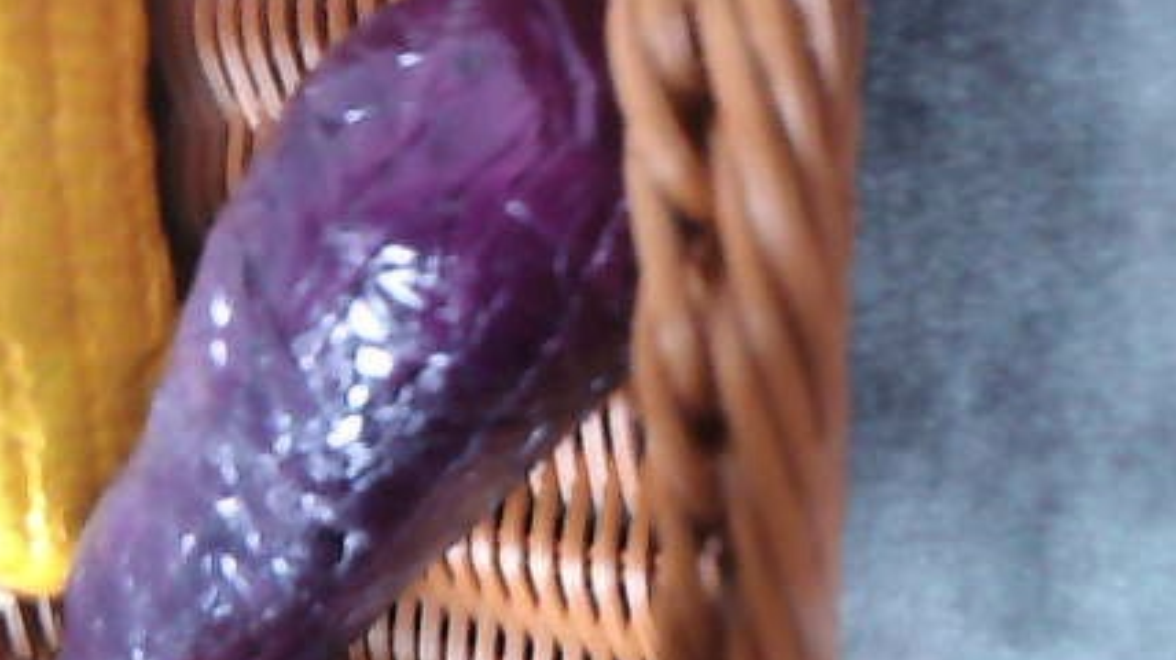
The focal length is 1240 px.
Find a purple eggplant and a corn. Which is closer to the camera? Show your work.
Purple eggplant: at (405, 314), depth ≈ 10.5 cm
Corn: at (20, 301), depth ≈ 15.2 cm
Compare the depths: 10.5 < 15.2
Closer: purple eggplant
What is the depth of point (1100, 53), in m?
0.122
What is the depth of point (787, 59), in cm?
7.6
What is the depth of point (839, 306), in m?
0.082
